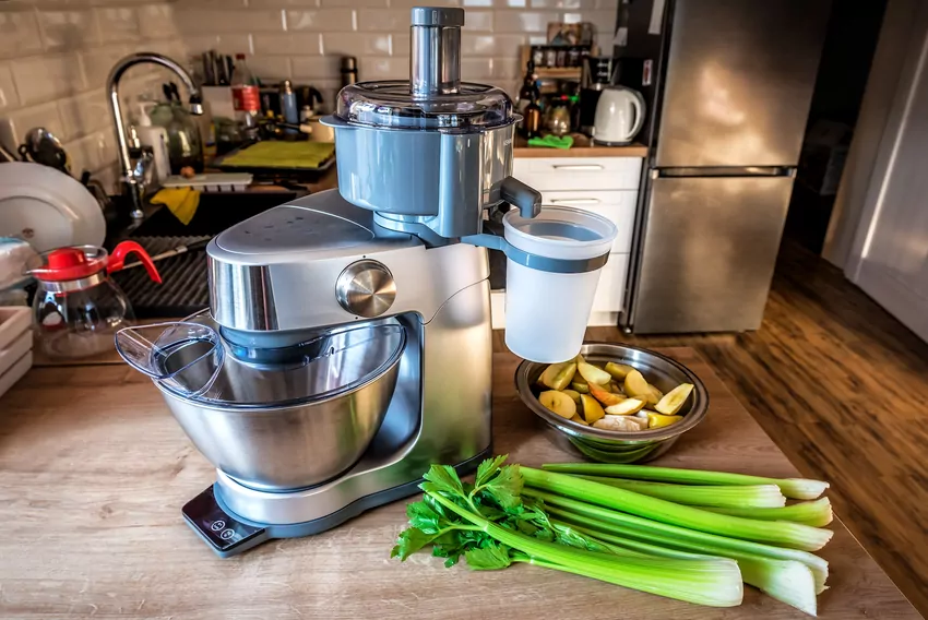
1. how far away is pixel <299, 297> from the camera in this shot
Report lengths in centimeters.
92.7 cm
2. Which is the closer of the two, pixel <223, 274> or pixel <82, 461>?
pixel <223, 274>
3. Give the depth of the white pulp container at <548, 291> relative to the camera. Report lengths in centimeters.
93.3 cm
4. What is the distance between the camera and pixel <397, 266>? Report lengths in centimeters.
94.9 cm
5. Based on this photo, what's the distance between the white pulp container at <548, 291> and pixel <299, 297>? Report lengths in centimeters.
27.3 cm
